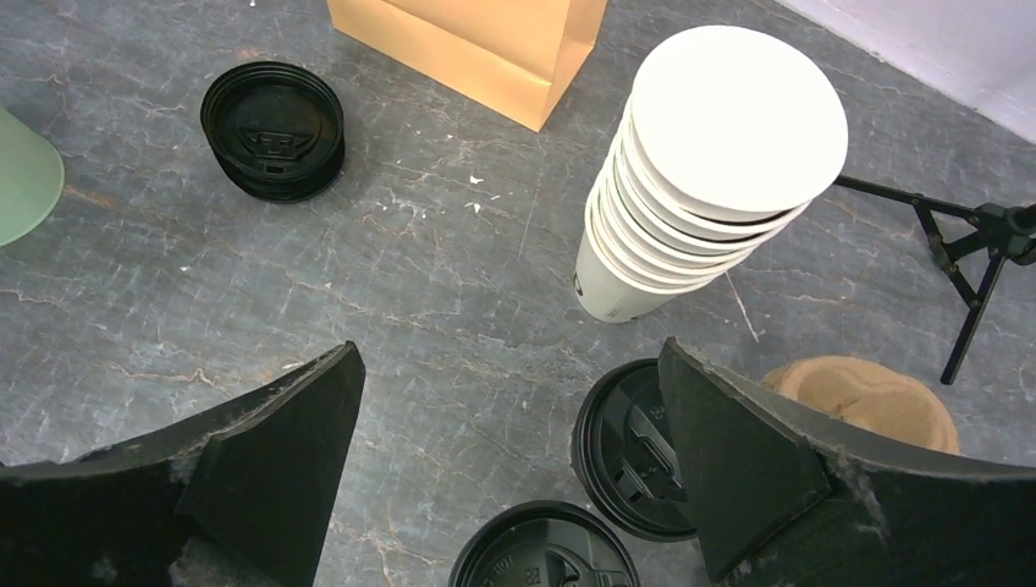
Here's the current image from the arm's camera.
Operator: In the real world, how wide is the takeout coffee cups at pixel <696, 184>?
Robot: Approximately 8.3cm.
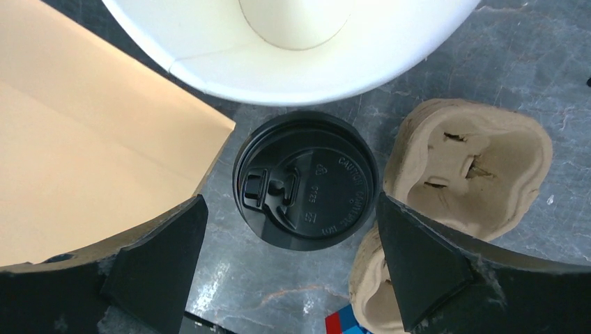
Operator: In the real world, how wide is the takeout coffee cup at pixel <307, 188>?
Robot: Approximately 8.5cm.
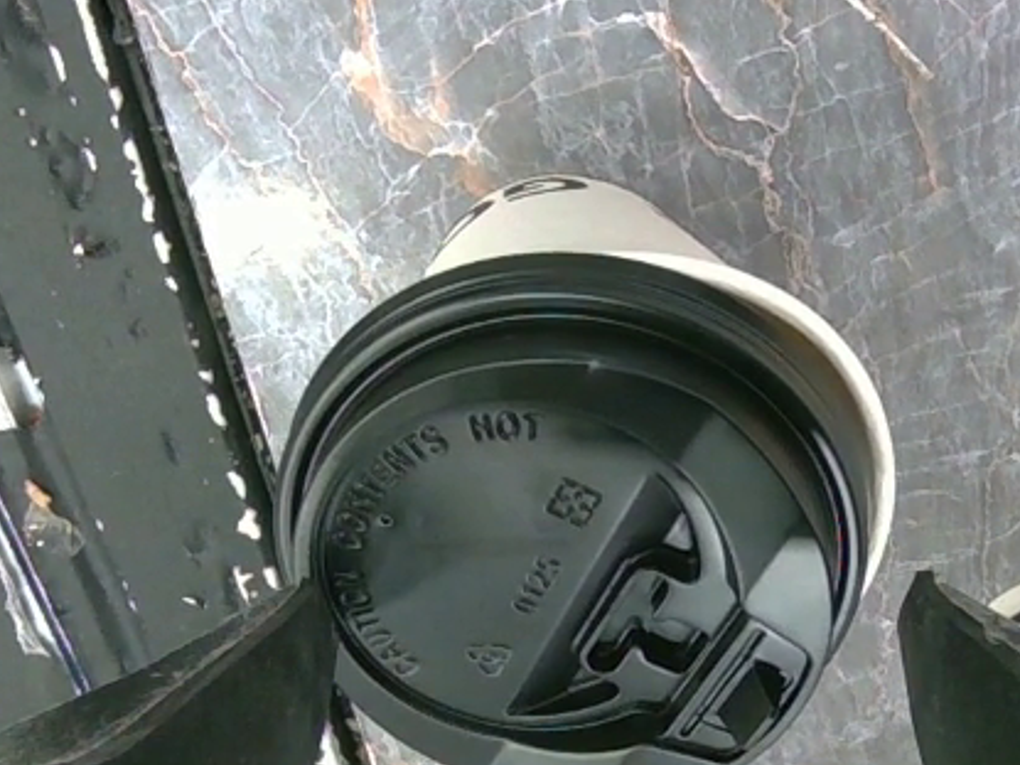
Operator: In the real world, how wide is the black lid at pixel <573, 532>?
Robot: Approximately 8.3cm.
